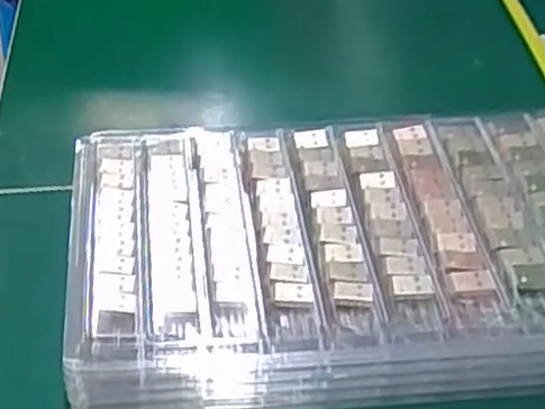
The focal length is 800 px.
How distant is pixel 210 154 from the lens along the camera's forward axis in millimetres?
457

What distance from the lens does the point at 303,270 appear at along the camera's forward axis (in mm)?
397

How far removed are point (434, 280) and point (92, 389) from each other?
0.17 meters

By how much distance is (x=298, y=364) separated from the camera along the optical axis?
14.72 inches

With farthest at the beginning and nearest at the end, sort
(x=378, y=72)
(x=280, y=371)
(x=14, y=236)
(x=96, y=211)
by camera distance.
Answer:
(x=378, y=72) > (x=14, y=236) > (x=96, y=211) > (x=280, y=371)

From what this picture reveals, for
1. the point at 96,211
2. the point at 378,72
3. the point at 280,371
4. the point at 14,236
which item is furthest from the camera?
the point at 378,72

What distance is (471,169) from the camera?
0.46m

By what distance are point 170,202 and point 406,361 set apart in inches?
5.65

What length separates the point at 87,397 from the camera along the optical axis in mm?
369

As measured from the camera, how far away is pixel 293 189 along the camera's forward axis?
17.25 inches

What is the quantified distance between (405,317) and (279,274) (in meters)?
0.06

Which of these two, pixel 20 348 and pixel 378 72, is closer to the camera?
pixel 20 348

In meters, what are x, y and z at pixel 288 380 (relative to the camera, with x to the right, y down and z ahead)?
(0.007, 0.083, 0.378)

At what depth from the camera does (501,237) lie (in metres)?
0.42

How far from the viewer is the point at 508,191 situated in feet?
1.46

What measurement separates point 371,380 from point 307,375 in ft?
0.10

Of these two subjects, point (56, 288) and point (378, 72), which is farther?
point (378, 72)

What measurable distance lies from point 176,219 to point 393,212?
11.2cm

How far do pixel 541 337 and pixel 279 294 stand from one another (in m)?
0.12

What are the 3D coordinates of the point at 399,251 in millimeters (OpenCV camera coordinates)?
(62, 24, 411)

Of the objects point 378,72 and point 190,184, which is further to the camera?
point 378,72

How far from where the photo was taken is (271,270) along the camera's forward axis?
0.40 meters

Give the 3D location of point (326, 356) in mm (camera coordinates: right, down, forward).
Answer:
(24, 70, 373)
